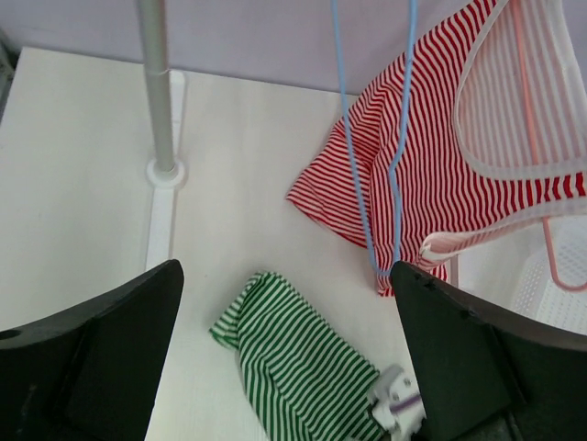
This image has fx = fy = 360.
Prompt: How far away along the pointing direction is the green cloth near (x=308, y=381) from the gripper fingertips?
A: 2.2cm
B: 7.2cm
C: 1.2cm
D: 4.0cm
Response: B: 7.2cm

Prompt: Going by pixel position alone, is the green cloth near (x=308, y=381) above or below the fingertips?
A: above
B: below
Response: B: below

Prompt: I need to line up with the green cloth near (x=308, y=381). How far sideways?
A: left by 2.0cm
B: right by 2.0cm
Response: B: right by 2.0cm

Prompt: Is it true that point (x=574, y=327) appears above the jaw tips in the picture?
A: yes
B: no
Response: B: no

